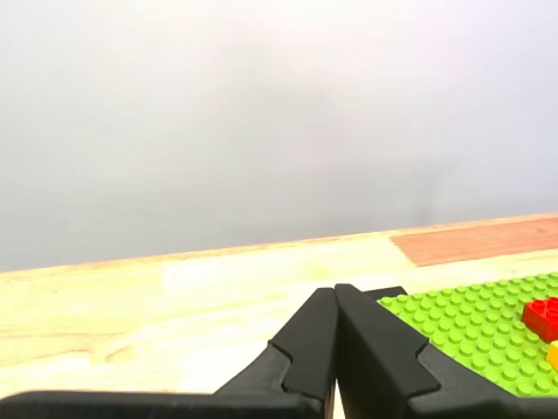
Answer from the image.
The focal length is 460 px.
[request] The surface at (x=170, y=307) is how far from the camera?
[reply] 42.1cm.
[request] i need the depth for the surface at (x=67, y=203)
[reply] 98.5cm.
[request] Estimate the distance that separates the surface at (x=405, y=377) and the surface at (x=380, y=33).
[reply] 105.7cm.
